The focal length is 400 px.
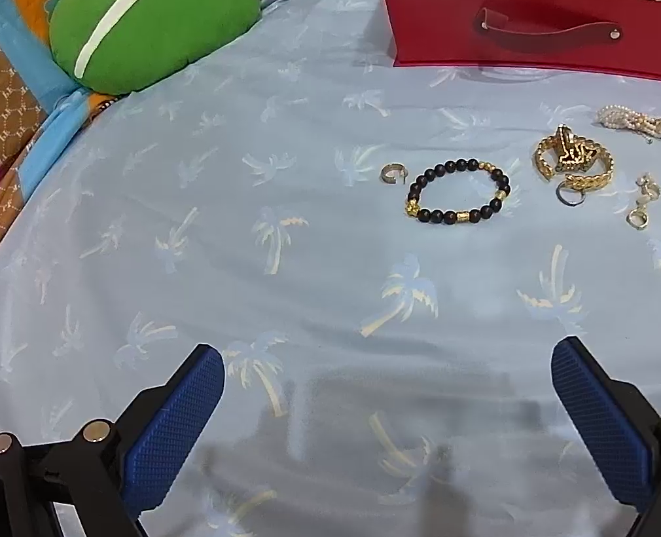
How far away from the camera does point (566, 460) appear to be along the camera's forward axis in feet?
0.480

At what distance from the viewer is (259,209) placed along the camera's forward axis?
0.293 metres

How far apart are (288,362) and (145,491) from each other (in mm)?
147

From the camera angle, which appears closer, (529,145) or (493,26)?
(529,145)

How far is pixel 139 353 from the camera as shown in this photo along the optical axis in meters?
0.243

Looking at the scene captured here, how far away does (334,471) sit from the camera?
6.91 inches

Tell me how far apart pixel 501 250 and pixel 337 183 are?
0.128 metres

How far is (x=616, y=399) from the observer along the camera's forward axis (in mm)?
70

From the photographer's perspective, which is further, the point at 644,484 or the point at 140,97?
the point at 140,97

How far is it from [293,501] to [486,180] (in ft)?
0.753

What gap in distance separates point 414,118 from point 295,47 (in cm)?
24.2

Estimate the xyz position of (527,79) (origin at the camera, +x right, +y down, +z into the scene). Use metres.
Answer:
(0.184, -0.177, 0.317)

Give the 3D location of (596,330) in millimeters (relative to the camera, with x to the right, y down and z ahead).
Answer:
(137, 36, 176)

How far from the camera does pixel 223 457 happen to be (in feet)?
0.630

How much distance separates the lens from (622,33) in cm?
25.5

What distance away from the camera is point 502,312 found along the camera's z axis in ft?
0.653

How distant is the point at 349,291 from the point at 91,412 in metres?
0.194

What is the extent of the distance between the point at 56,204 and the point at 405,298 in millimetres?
413

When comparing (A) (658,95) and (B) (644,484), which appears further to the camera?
(A) (658,95)

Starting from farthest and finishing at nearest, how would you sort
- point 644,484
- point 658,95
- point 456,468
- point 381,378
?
point 658,95
point 381,378
point 456,468
point 644,484

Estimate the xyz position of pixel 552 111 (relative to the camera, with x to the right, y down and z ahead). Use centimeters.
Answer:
(18.4, -12.9, 28.1)

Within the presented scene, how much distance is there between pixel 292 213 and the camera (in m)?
0.282

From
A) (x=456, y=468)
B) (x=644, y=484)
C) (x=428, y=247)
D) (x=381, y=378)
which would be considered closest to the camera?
(x=644, y=484)
